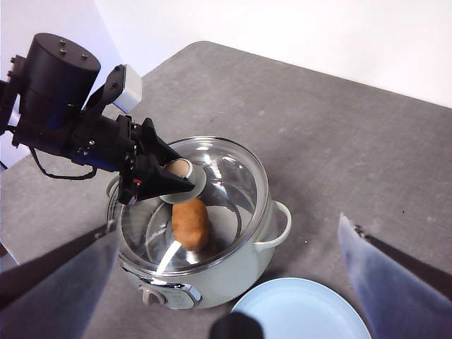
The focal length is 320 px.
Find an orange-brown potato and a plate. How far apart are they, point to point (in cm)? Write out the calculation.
Orange-brown potato: pixel (191, 222), depth ≈ 46.5 cm
Plate: pixel (300, 311), depth ≈ 45.5 cm
Difference across the image ≈ 19.9 cm
Depth difference = 46.5 − 45.5 = 1.0 cm
Straight-line distance = √(difference across the image² + depth difference²) = √(19.9² + 1.0²) = 19.9 cm
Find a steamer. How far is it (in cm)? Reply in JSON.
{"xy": [233, 271], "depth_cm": 41.9}
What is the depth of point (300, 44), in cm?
81.3
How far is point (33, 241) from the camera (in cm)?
62.7
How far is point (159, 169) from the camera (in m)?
0.387
